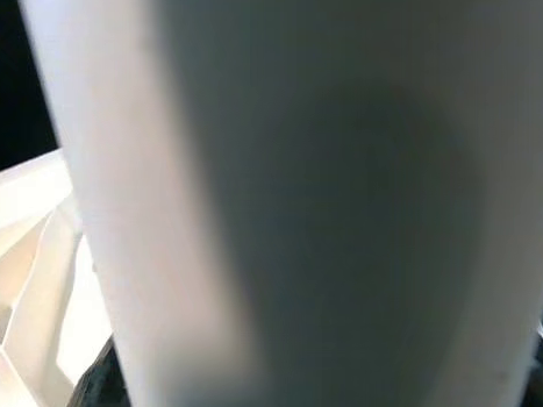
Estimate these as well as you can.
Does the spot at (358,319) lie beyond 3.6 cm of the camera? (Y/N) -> Y.
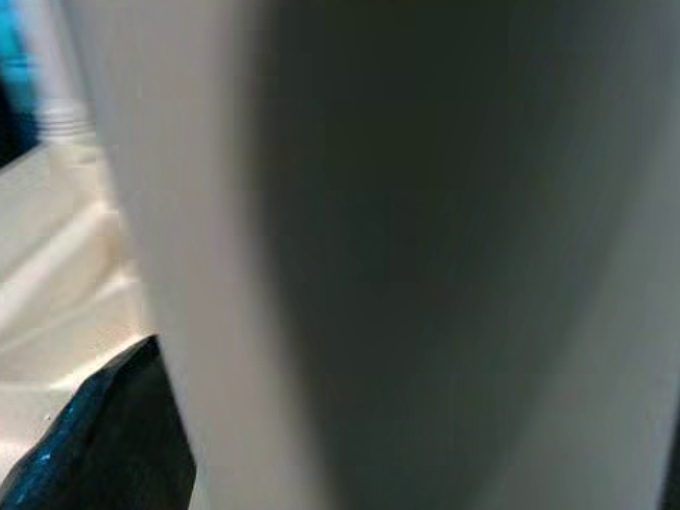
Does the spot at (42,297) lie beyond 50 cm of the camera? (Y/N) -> N.
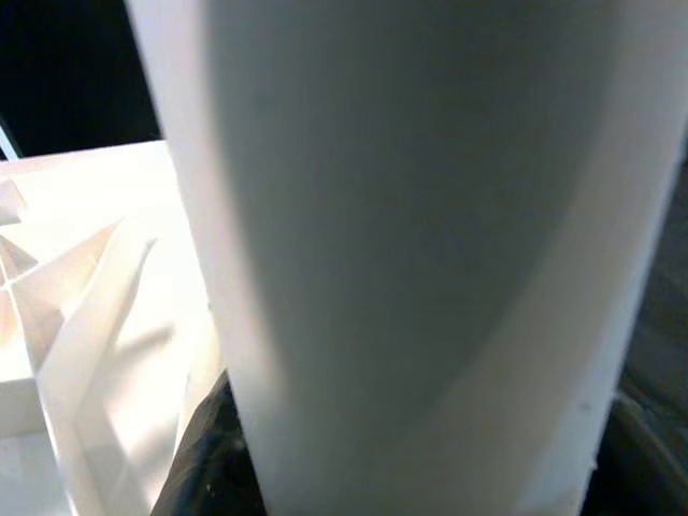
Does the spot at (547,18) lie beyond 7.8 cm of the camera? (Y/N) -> N.
